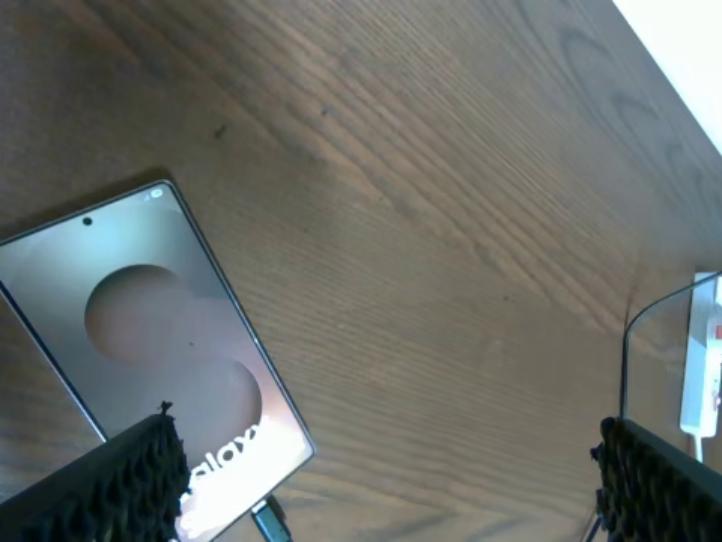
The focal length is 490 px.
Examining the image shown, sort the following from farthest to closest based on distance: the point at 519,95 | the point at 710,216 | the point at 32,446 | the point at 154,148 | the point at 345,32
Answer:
the point at 710,216
the point at 519,95
the point at 345,32
the point at 154,148
the point at 32,446

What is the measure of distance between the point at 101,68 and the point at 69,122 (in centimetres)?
2.9

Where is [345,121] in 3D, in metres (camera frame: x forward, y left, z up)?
(0.301, 0.009, 0.092)

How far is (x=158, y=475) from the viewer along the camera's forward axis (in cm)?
8.8

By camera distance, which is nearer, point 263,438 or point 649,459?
point 649,459

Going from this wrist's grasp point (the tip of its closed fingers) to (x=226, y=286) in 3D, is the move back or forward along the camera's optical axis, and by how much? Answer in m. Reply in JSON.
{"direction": "forward", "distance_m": 0.151}

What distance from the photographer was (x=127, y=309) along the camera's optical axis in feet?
0.724

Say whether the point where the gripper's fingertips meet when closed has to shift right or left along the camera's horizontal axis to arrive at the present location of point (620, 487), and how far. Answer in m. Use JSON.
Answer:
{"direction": "right", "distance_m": 0.039}

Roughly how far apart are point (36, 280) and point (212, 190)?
0.086m

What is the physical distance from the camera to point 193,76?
9.86 inches

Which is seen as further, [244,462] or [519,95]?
[519,95]

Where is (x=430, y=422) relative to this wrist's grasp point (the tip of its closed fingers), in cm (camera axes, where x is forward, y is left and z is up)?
(23.8, -4.1, -7.0)

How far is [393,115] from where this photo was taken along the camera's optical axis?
0.323 meters

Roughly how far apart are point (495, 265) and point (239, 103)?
0.221m

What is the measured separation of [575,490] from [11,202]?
1.527 ft

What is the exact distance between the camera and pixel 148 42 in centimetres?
23.9

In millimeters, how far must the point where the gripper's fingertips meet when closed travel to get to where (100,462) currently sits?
50

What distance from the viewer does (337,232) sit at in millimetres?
295

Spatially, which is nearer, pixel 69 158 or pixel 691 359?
pixel 69 158

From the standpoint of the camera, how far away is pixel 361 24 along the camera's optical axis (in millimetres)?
311

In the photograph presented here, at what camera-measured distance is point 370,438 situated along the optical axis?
304mm

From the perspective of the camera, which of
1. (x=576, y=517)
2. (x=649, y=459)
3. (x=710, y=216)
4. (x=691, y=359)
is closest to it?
(x=649, y=459)

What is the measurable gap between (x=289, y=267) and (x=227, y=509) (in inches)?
4.95

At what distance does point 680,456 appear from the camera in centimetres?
7.1

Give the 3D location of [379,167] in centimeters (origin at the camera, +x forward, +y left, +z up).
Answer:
(31.5, -1.3, 6.6)

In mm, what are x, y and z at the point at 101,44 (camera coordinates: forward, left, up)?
(228, 115, 101)

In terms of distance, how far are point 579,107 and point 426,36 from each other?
0.202 meters
